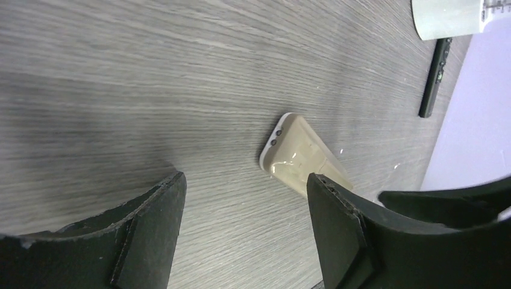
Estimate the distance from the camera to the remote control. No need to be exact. Looks like 17 inches.
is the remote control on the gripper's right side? Yep.
